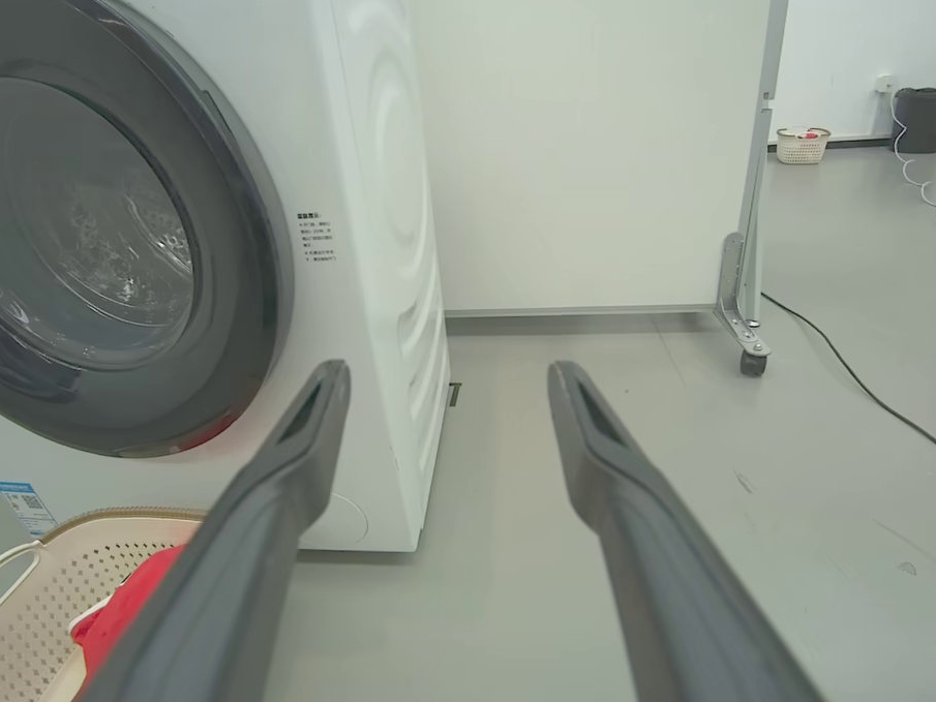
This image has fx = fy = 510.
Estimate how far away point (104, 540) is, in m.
0.574
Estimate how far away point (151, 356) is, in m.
0.513
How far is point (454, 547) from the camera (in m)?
0.636
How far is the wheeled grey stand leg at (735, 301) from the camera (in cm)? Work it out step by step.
Actual size ≈ 23.8 cm
Endpoints: (723, 248), (752, 376)
Apparent size = sqrt((752 - 723)^2 + (376 - 248)^2) = 131 px
Distance from the camera = focal length * actual size / apparent size = 510 * 23.8 / 131 = 92.7 cm
